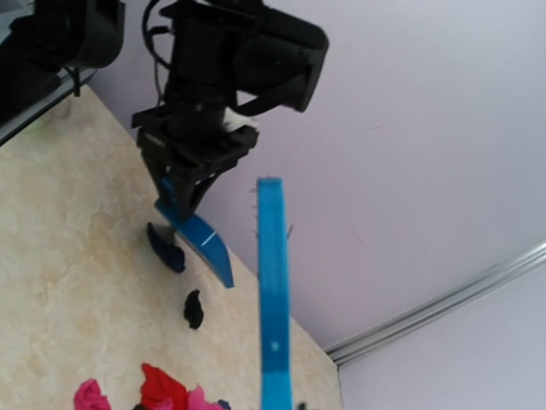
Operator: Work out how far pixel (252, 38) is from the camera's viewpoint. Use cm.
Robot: 32.0 cm.
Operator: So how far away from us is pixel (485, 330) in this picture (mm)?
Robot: 748 mm.
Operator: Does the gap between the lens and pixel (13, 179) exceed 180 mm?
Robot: Yes.
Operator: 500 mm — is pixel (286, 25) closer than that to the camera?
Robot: Yes.
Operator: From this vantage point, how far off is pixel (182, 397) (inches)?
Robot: 15.6 in.
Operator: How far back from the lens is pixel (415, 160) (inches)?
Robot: 27.4 in.
